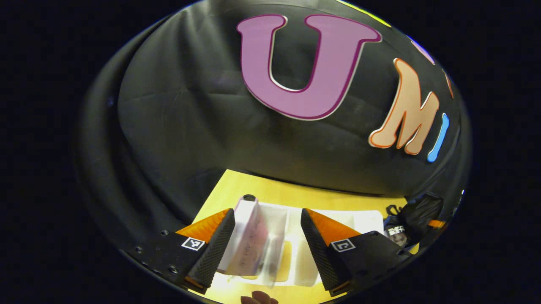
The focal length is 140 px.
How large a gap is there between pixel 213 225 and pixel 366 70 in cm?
38.2

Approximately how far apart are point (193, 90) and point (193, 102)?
0.042 metres

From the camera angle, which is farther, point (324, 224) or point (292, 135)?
point (292, 135)

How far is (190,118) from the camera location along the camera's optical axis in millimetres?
347

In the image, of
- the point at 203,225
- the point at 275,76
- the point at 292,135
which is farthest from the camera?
the point at 292,135

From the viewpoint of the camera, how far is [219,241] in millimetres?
83

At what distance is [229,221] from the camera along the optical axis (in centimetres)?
11.9

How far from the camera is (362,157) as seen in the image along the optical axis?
1.011 feet

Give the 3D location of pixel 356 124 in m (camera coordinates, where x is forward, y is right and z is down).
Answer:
(0.264, 0.202, -0.080)

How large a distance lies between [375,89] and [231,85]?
0.340m

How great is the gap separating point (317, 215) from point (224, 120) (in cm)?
33.7

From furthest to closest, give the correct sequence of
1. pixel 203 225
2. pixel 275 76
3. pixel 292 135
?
pixel 292 135, pixel 275 76, pixel 203 225

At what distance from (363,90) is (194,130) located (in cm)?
47.4

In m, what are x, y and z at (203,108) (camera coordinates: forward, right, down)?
(0.327, -0.188, -0.145)

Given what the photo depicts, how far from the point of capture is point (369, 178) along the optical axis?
1.140 ft

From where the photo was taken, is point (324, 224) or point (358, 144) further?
point (358, 144)

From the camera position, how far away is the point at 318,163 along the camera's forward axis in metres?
0.365

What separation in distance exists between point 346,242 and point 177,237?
0.117 m

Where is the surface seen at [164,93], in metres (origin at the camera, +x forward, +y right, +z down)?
(0.278, -0.325, -0.214)

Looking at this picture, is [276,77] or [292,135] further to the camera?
[292,135]

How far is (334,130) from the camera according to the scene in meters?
0.289

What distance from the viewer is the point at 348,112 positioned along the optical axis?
0.826ft

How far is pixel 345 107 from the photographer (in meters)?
0.247
